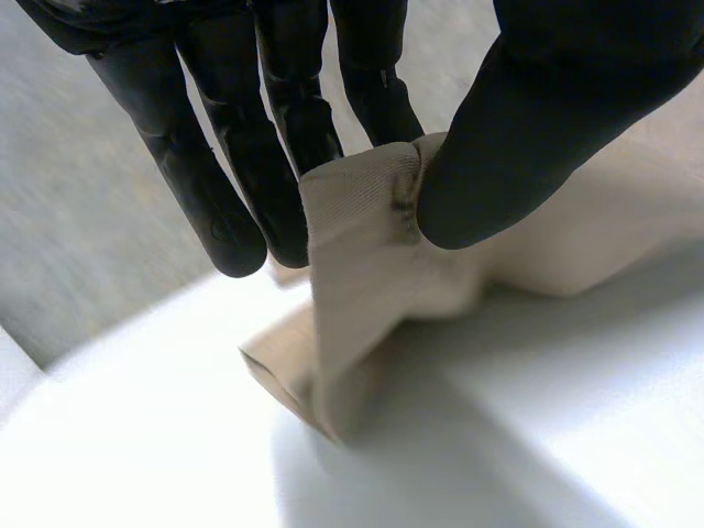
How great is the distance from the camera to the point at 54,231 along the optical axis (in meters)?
0.587

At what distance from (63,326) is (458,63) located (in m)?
0.726

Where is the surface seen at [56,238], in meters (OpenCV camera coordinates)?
(-0.408, -0.041, 0.590)

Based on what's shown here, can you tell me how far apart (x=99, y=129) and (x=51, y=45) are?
10.8cm

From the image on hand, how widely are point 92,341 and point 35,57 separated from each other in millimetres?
385

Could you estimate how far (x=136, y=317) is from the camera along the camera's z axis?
24.91 inches

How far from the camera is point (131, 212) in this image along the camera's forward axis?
609 millimetres

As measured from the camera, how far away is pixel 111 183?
23.35 inches

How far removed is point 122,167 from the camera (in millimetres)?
593

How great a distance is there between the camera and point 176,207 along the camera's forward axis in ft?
2.050

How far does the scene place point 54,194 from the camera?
1.891 ft

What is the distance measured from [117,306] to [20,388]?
15.2cm

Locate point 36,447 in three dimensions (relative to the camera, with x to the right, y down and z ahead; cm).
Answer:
(-30.1, 17.1, 40.8)

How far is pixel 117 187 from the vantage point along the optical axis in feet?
1.958

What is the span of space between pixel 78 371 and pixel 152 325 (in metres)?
0.102

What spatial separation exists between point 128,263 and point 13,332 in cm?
18.0

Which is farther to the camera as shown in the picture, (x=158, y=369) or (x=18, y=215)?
(x=18, y=215)

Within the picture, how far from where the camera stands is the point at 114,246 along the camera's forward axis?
61.4 centimetres

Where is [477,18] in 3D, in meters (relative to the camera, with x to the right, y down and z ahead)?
(0.200, -0.401, 0.687)

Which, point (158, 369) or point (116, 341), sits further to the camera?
point (116, 341)

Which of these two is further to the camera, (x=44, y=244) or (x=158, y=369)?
(x=44, y=244)
